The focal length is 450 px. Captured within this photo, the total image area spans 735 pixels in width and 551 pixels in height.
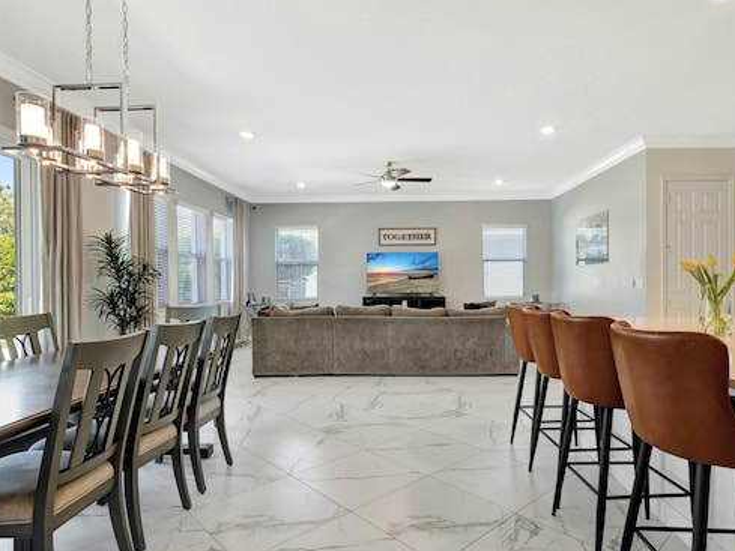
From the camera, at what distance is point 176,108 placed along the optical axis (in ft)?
14.6

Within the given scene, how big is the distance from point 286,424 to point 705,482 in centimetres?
305

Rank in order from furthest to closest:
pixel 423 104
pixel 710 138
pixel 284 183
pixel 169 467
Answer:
1. pixel 284 183
2. pixel 710 138
3. pixel 423 104
4. pixel 169 467

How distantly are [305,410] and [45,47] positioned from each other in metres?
3.36

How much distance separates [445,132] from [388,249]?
407cm

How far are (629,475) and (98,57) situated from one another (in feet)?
14.7

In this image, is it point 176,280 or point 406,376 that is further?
point 176,280

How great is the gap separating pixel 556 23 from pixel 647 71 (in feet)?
3.92

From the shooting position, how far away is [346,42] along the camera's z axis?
10.3ft

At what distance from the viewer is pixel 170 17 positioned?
2.86 m

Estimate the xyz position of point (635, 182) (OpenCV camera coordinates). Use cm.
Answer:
(335, -116, 544)

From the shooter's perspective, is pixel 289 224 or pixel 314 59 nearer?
pixel 314 59

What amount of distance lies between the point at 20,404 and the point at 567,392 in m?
2.26

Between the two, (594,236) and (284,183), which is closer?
(594,236)

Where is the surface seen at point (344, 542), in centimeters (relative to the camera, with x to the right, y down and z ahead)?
(-10, 120, 201)

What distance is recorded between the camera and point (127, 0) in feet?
8.87

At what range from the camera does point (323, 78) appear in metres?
3.69

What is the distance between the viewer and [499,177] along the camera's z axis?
7.38 meters

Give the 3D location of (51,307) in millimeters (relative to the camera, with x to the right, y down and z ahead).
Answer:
(-2696, 275, 4038)

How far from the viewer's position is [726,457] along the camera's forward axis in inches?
45.0

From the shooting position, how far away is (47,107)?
86.7 inches

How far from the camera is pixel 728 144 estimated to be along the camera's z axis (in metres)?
5.08

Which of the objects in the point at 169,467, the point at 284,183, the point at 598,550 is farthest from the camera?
the point at 284,183
